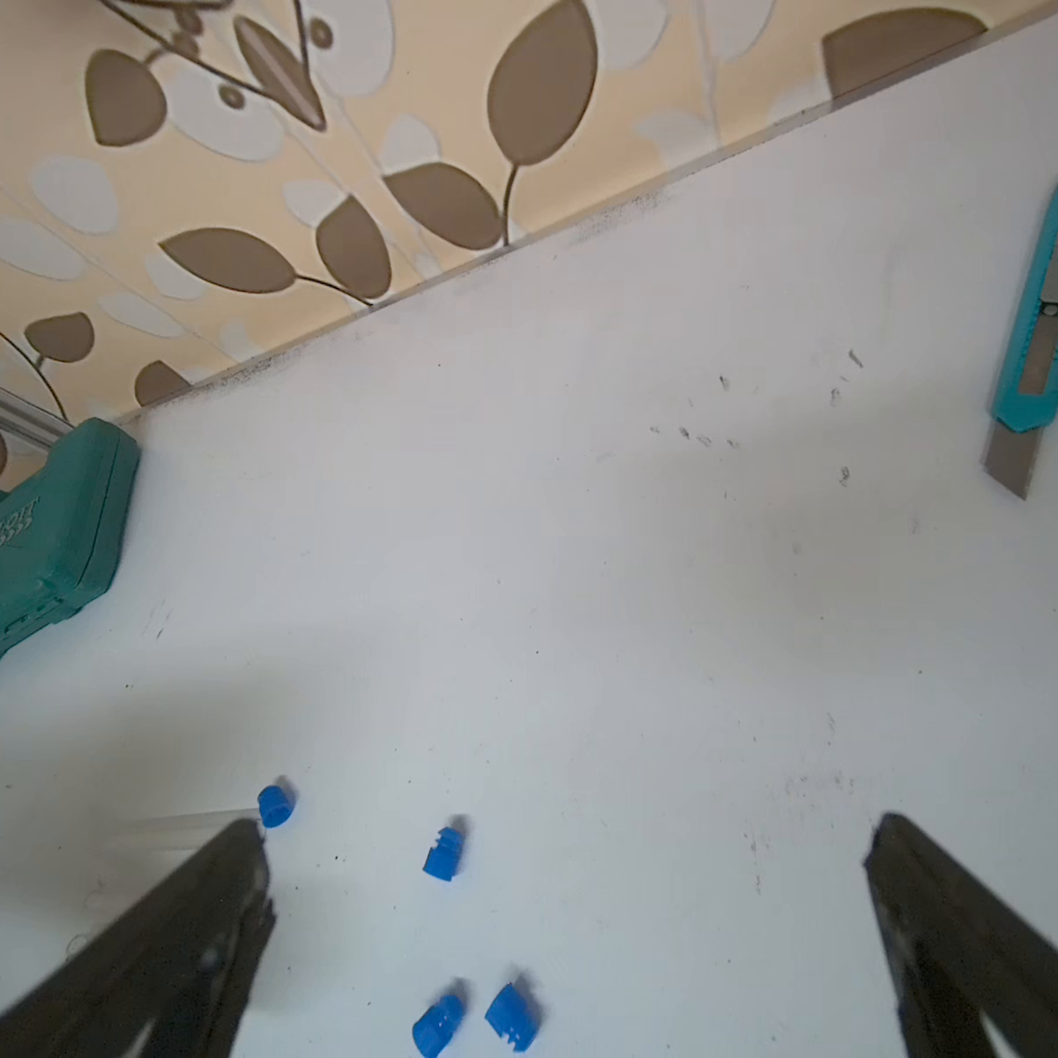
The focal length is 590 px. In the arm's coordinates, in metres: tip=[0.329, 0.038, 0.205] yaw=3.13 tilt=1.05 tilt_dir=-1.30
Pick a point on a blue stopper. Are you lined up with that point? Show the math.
Blue stopper: pixel (449, 1019)
Where the gripper would land if it went straight down: (761, 877)
Error right in the picture ≈ -0.145 m
Error up in the picture ≈ -0.054 m
Picture right, in the arm's axes = (cos(yaw), sin(yaw)) = (cos(3.13), sin(3.13)) = (-1.000, 0.012)
Picture up, in the arm's axes = (-sin(yaw), cos(yaw)) = (-0.012, -1.000)
Move = error right · picture right + error up · picture up = -0.145 · (-1.000, 0.012) + (-0.054) · (-0.012, -1.000) = (0.146, 0.052) m
Goal = tip + move = (0.329, 0.038) + (0.146, 0.052) = (0.475, 0.090) m
Distance to move = √(0.146² + 0.052²) = 0.155 m
Lined up (within 0.02 m)? 0.155 ≥ 0.02, so no
